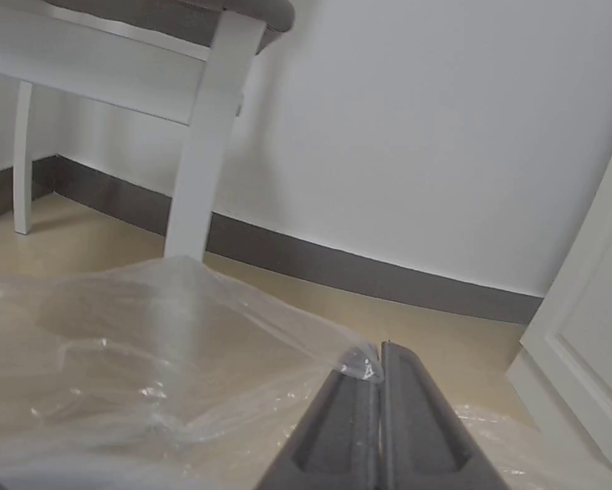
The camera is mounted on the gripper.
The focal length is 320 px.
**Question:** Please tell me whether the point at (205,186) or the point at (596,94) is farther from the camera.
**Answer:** The point at (596,94)

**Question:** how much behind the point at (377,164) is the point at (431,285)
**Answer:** 11.8 centimetres

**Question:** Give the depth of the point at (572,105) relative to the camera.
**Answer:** 51.4 centimetres

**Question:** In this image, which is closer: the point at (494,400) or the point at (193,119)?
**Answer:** The point at (193,119)

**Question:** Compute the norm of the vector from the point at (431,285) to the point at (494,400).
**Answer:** 30.4 centimetres

